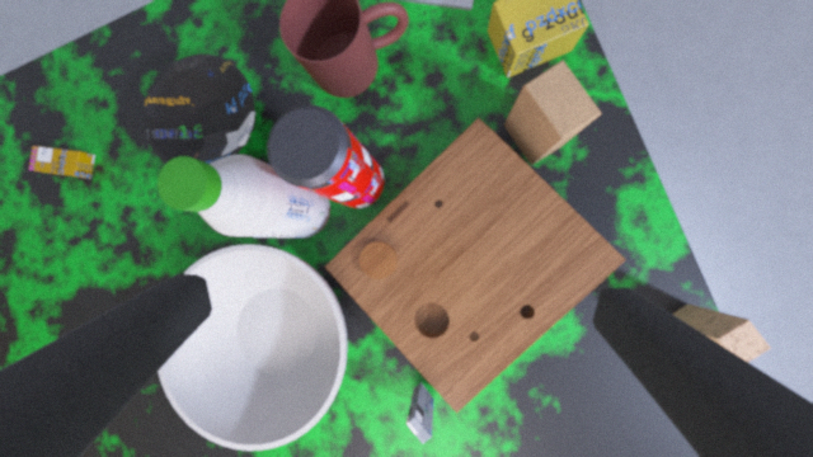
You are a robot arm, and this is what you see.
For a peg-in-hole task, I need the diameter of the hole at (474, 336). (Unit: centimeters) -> 0.9
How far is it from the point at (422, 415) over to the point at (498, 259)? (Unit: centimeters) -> 14.4
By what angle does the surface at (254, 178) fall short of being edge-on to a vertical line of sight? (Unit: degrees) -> 26
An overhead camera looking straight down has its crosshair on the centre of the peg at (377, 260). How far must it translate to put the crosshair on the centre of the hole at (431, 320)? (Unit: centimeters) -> 7.0
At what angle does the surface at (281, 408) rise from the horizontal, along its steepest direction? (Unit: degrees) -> 45
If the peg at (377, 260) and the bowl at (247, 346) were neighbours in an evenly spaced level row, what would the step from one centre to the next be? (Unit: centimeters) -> 13.4
